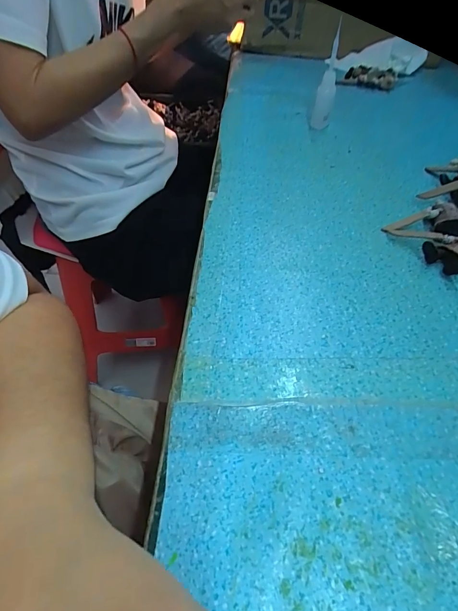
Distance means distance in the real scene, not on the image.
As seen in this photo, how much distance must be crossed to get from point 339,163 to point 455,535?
38.0 centimetres

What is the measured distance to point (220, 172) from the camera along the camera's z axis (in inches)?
16.07

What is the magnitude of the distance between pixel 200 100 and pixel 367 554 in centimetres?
118.2

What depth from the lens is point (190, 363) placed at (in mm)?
248

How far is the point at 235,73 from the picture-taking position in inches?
23.85

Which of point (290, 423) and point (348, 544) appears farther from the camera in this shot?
point (290, 423)

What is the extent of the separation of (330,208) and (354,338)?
0.163 meters

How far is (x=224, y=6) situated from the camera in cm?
40.9

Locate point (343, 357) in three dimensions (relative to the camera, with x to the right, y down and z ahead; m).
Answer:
(0.082, 0.037, 0.255)

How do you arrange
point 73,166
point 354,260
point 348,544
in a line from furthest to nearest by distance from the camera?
point 73,166 > point 354,260 > point 348,544

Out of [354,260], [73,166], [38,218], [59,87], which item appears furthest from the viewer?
[38,218]

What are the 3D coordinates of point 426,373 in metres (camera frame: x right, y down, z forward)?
(0.137, 0.047, 0.247)

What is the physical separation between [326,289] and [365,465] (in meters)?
0.138

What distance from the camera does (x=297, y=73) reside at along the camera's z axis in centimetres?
53.8

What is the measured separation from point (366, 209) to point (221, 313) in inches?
7.99

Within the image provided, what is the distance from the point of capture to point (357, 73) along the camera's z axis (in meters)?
0.570

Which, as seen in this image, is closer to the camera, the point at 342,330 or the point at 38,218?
the point at 342,330

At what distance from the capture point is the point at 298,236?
339 mm

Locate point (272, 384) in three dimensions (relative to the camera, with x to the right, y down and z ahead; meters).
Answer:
(0.029, 0.053, 0.240)

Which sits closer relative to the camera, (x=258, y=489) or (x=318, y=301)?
(x=258, y=489)

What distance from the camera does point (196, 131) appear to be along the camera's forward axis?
0.967 meters

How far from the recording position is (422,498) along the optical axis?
0.196 m

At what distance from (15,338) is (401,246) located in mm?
322
